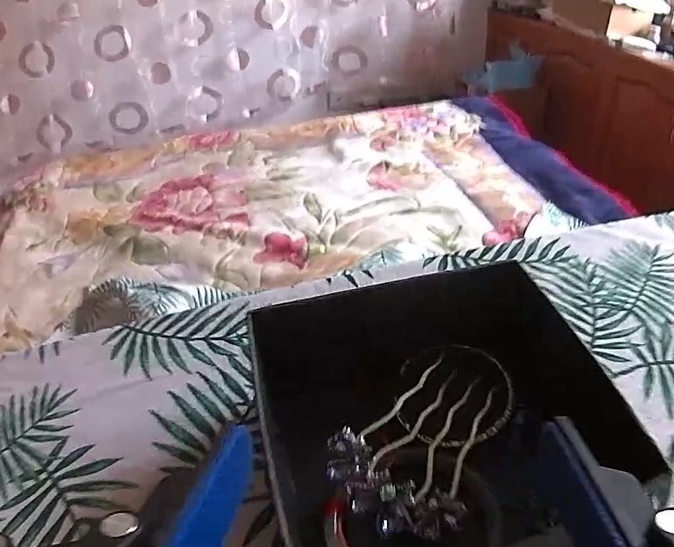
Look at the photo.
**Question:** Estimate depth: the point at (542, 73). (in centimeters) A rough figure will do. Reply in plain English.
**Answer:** Roughly 169 cm from the viewpoint.

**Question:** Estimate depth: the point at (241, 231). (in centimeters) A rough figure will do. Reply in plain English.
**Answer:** Roughly 91 cm from the viewpoint.

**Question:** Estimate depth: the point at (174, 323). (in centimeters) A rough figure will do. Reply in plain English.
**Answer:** Roughly 29 cm from the viewpoint.

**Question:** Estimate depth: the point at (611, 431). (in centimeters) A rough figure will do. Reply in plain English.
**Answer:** Roughly 16 cm from the viewpoint.

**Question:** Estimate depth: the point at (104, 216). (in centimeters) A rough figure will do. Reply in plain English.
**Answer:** Roughly 100 cm from the viewpoint.

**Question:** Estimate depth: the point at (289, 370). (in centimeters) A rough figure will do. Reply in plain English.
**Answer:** Roughly 22 cm from the viewpoint.

